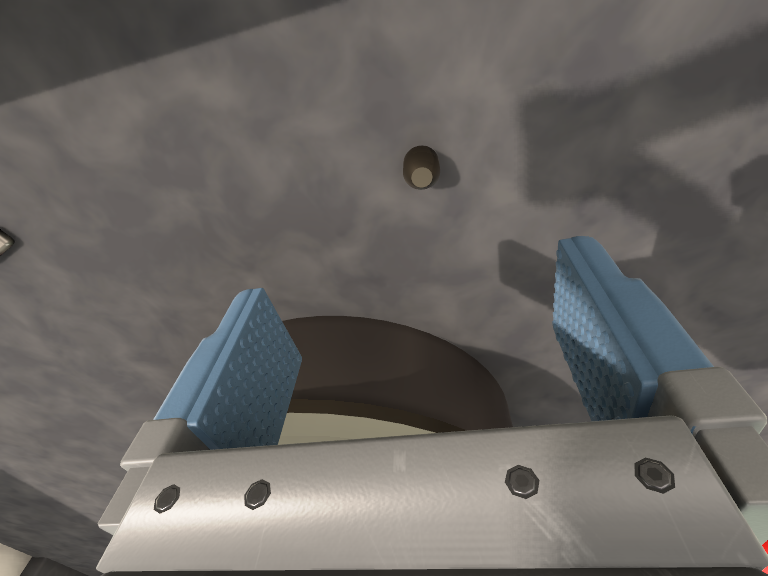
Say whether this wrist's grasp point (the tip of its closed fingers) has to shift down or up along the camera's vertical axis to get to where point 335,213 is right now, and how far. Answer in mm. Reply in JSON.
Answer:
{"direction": "up", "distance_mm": 58}

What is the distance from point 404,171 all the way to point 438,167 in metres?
0.020

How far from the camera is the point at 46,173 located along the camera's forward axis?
25.1 centimetres

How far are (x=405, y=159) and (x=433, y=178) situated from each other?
2.2cm

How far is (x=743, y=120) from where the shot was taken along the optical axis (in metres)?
0.208

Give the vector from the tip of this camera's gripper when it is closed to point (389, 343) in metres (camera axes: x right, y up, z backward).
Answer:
(-0.005, -0.038, -0.170)

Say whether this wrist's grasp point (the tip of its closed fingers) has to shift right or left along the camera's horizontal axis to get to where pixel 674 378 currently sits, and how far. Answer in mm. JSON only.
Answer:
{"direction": "right", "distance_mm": 43}

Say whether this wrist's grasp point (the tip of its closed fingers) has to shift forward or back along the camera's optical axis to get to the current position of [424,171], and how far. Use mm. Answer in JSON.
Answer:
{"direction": "forward", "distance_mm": 83}

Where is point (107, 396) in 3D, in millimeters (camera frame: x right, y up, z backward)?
(-307, -121, -416)

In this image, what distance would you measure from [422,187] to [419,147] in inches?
0.99

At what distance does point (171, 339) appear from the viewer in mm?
350

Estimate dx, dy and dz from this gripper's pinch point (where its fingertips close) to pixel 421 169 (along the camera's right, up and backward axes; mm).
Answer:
(12, 74, -82)

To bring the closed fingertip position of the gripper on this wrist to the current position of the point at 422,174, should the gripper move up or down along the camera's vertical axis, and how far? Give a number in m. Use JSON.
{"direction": "up", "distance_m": 0.072}

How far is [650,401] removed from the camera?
0.073 m

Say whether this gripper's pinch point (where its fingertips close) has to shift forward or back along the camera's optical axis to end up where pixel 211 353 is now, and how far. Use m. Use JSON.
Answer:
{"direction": "back", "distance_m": 0.026}

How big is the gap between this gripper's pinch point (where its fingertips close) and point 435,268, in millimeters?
156

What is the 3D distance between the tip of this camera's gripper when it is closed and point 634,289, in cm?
6.6

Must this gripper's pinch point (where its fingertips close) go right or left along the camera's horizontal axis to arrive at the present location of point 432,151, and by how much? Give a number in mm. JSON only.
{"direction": "right", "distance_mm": 20}

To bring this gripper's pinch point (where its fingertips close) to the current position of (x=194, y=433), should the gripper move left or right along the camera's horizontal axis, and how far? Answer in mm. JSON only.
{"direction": "left", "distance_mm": 55}

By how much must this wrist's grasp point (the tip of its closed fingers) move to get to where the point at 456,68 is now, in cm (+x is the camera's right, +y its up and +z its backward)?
(2.9, 12.4, -6.9)
